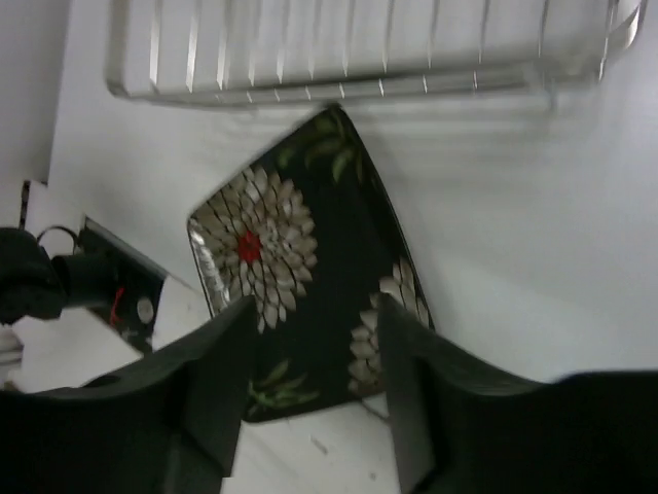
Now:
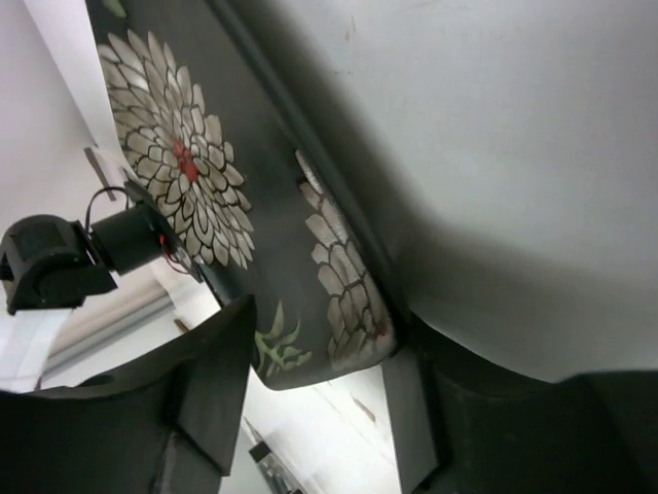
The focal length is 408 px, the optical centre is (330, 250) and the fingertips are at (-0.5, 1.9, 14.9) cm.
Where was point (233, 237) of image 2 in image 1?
[263, 307]
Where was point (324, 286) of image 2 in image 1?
[353, 353]
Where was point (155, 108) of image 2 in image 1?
[249, 210]
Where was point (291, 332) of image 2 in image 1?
[291, 381]
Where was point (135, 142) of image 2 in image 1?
[207, 220]
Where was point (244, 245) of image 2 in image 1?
[272, 315]
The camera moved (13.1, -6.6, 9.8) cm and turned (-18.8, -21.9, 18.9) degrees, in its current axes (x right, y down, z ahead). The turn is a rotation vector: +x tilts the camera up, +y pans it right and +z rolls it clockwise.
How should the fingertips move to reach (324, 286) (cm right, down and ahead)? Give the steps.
Same point in image 1: (353, 353)
Lens distortion: small
Without the rotation = (353, 353) rotated by (18.8, 21.9, -18.9) degrees = (530, 180)
Shift in x = 530 - 324 = 206 px
Pixels from centre = 530 - 330 = 200 px
Depth = (focal length · move right - pixels from centre · move ahead) / shift = (408 · 13.1 - 200 · 9.8) / 206 = (5344.8 - 1960) / 206 = 3384.8 / 206 = 16.4 cm
Right of the camera = (x - centre x) · depth / focal length = (324 - 330) · 16.4 / 408 = -0.2 cm
Down from the camera = (y - centre y) · depth / focal length = (286 - 250) · 16.4 / 408 = 1.4 cm
Offset = (right, down, depth) - fingertips = (-0.2, 1.4, 16.4) - (-0.5, 1.9, 14.9) = (0.3, -0.5, 1.5) cm
Between the fingers? maybe
